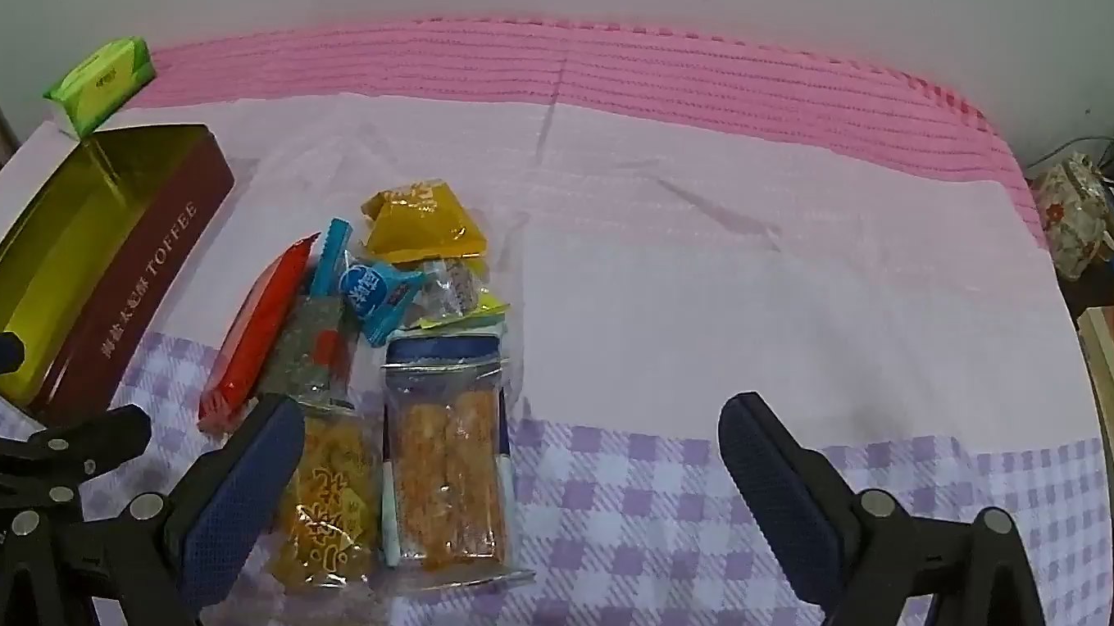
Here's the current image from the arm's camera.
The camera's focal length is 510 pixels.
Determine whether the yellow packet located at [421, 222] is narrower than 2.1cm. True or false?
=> false
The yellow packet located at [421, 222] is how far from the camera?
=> It's roughly 9.2in from the lens.
